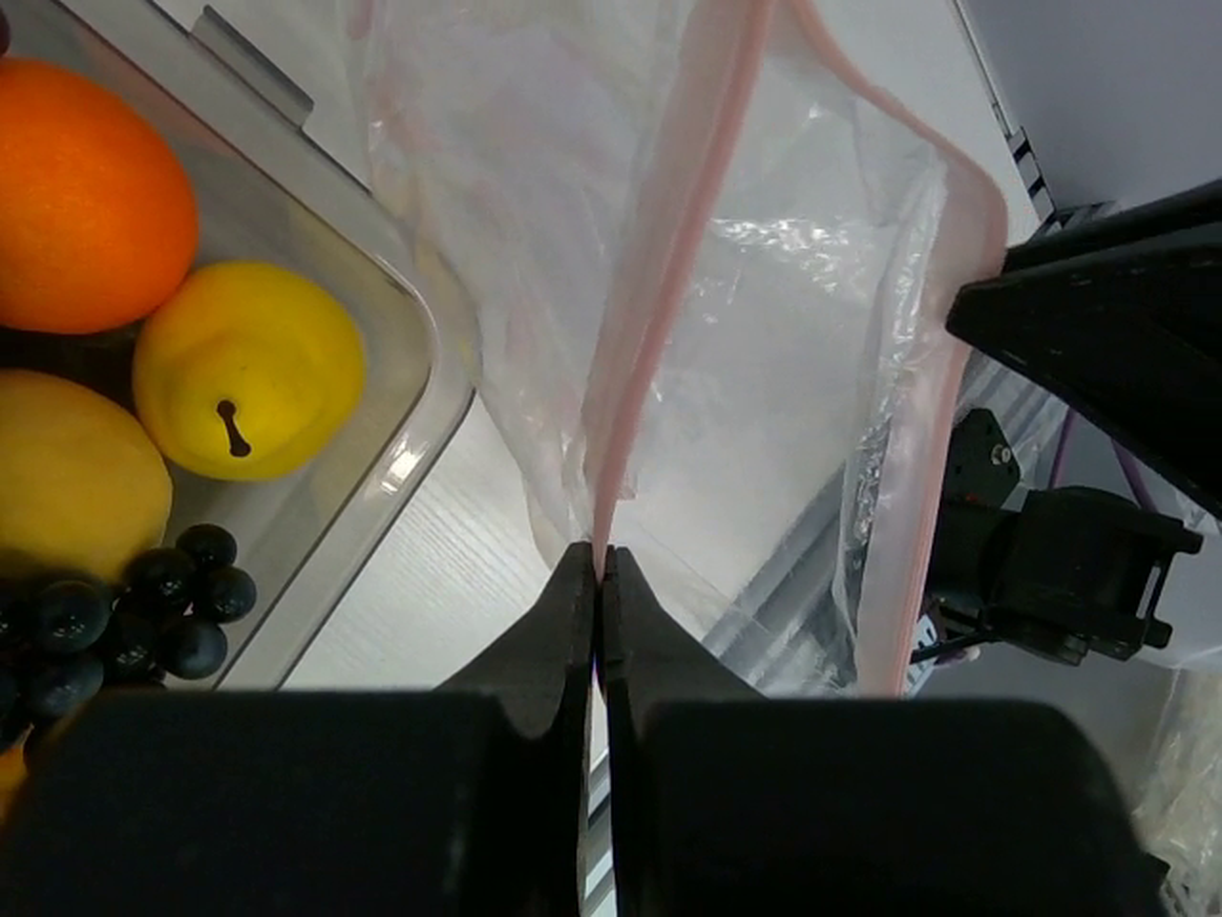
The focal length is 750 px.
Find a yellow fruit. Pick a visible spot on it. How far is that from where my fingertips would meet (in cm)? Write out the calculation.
Where the fingertips would meet: pixel (604, 562), depth ≈ 14.9 cm
Yellow fruit: pixel (249, 373), depth ≈ 21.8 cm
Forward = object depth − fingertip depth = 21.8 − 14.9 = 6.9 cm
Right of the fingertips ≈ -10.5 cm
Down from the fingertips ≈ -4.6 cm
Total distance = √(forward² + right² + down²) = √(6.9² + (-10.5)² + (-4.6)²) = 13.4 cm
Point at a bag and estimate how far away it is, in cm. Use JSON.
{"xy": [537, 151], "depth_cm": 32.6}
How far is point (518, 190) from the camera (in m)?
0.32
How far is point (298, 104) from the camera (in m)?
0.20
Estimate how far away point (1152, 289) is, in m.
0.14
